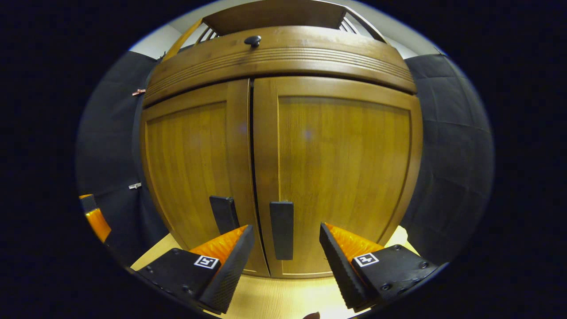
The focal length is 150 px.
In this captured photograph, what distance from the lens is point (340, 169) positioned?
0.183m

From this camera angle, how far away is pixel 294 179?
0.189 meters

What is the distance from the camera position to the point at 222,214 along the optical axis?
0.602ft

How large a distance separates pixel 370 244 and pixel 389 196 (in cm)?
15.7

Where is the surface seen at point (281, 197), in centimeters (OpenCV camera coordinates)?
(-0.5, 5.6, 19.6)

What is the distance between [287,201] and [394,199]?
0.620 ft

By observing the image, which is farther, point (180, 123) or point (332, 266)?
point (180, 123)

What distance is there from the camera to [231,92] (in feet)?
0.537

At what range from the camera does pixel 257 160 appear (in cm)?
18.3

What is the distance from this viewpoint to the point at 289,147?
0.179 meters

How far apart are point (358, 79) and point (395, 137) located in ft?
0.367

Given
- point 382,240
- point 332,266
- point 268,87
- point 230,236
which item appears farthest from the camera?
point 382,240

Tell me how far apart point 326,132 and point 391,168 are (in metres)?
0.126

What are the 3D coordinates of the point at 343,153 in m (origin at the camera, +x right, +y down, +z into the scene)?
(0.078, -0.014, 0.177)

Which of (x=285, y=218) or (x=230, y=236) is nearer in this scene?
(x=230, y=236)

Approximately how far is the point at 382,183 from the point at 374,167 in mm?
36

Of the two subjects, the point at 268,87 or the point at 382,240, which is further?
the point at 382,240

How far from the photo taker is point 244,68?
0.156 m

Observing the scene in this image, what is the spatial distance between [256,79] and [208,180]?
182 millimetres

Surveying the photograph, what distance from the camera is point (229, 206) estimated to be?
0.591ft

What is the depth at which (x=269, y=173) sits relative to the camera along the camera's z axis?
18.7 cm

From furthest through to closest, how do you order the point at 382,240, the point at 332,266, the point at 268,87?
the point at 382,240
the point at 268,87
the point at 332,266

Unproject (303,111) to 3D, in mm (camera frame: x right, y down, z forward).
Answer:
(23, -72, 166)
